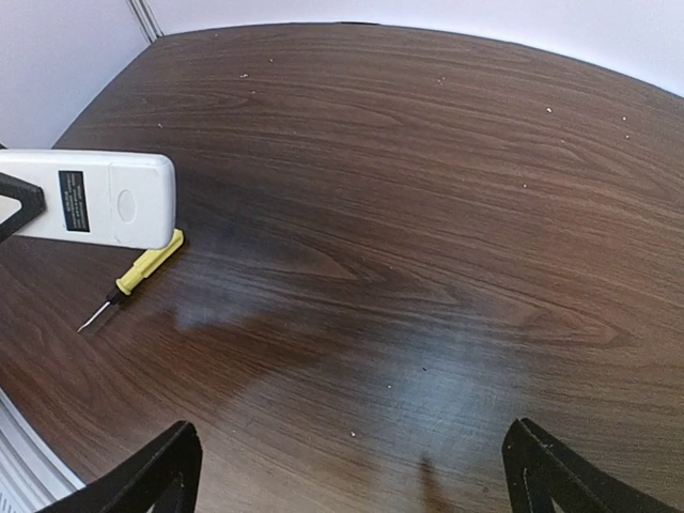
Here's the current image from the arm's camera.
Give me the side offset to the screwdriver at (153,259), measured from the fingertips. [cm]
18.6 centimetres left to line up with the screwdriver at (153,259).
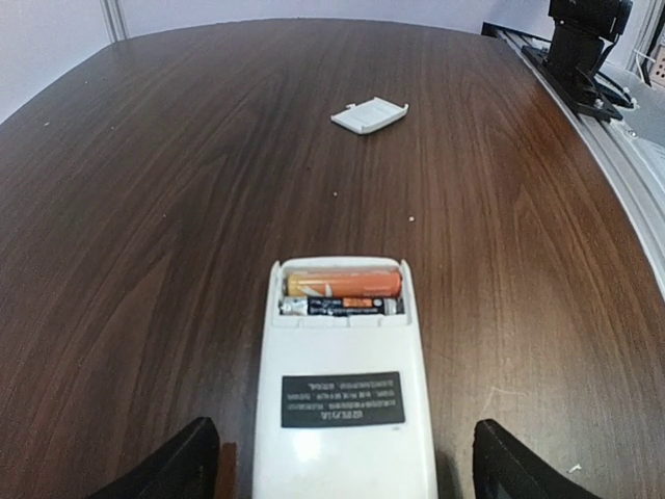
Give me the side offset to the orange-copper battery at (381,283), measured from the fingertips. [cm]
1.4 centimetres right to line up with the orange-copper battery at (381,283).
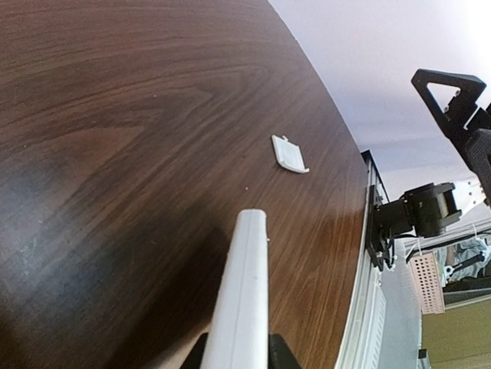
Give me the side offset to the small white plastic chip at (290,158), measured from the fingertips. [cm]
4.9 centimetres right to line up with the small white plastic chip at (290,158).
